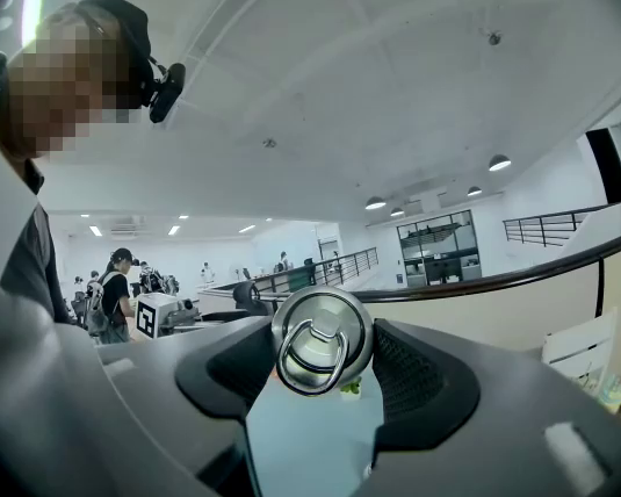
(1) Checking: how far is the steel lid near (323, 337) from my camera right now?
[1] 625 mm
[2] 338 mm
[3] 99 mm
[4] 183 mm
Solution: 3
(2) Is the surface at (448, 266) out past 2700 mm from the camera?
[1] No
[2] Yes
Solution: 2
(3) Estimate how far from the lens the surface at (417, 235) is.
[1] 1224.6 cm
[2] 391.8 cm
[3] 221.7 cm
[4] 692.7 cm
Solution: 4
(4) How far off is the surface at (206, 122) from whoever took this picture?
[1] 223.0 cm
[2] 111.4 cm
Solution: 1
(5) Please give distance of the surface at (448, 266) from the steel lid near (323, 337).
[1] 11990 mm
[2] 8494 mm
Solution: 2
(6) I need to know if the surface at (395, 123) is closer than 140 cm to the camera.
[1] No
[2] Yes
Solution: 1
